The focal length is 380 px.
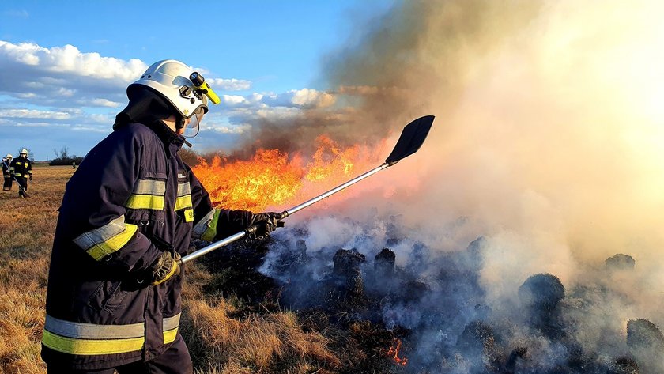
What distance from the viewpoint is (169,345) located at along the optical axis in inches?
101

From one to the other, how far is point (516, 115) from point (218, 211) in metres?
10.9

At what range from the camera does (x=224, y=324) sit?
5.15 m

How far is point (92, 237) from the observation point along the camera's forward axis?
77.1 inches

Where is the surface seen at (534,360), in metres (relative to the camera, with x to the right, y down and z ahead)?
(2.38, 2.03, 4.50)

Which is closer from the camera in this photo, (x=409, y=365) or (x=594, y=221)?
(x=409, y=365)

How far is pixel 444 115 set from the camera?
44.9 ft

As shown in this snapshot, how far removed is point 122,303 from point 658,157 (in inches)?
456

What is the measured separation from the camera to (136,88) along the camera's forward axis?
2492 mm

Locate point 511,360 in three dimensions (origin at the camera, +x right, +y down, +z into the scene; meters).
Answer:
(2.11, 2.03, 4.50)

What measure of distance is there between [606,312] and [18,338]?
24.3 feet

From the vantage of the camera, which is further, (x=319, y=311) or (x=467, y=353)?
(x=319, y=311)

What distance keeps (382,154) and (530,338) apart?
9.49 meters

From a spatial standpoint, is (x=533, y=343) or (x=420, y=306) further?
(x=420, y=306)

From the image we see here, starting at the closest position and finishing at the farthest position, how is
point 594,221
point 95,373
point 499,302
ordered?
point 95,373 → point 499,302 → point 594,221

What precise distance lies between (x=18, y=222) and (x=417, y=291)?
41.8 feet

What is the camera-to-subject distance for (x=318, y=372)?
14.0 feet

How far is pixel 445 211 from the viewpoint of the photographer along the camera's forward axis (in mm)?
11438

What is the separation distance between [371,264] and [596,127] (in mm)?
7578

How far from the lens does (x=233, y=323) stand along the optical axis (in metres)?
5.24

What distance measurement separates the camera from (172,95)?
2.58 meters

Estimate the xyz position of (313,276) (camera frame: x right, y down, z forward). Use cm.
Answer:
(-34, 162, 697)

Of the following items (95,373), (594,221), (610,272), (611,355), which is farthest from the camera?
(594,221)
